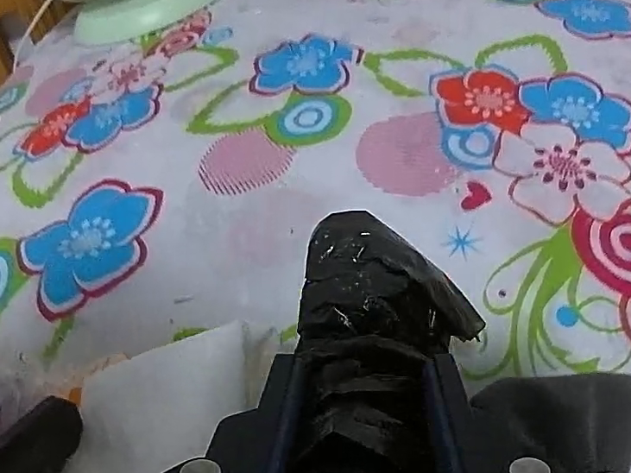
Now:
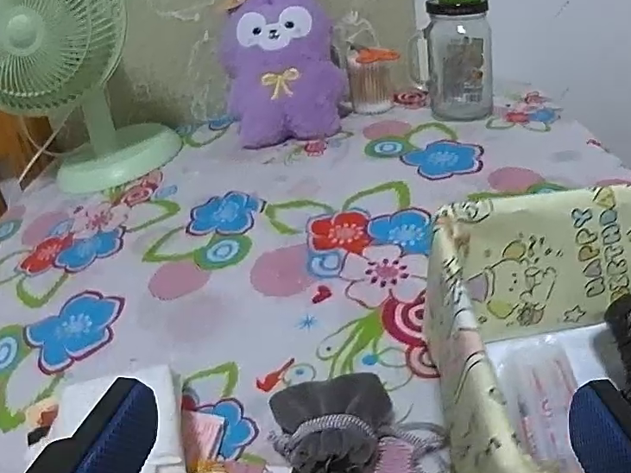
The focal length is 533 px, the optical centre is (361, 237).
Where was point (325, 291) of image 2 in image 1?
[480, 190]
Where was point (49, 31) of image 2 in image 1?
out of view
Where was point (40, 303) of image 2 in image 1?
[42, 201]
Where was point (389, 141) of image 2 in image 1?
out of view
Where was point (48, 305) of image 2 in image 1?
[54, 205]
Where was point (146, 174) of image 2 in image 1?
[189, 16]
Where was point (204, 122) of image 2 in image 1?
out of view
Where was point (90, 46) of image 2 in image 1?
out of view
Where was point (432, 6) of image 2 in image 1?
out of view
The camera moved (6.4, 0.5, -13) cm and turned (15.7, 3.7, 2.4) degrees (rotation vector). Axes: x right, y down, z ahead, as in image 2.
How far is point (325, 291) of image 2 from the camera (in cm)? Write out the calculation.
Same point in image 1: (480, 190)
Lens distortion: small
Without the rotation = (480, 190) rotated by (-15.7, -3.7, -2.4) degrees = (446, 333)
Disparity in x = 446 − 325 = 121 px
Pixels from centre = 446 − 361 = 85 px
Depth = (focal length × move right − pixels from centre × move ahead) / disparity = (533 × 6.4 − 85 × (-13)) / 121 = (3411.2 − (-1105)) / 121 = 4516.2 / 121 = 37.3 cm
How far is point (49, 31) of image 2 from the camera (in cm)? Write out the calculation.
Same point in image 1: out of view, so can't triangulate
Estimated depth ≈ 43.6 cm
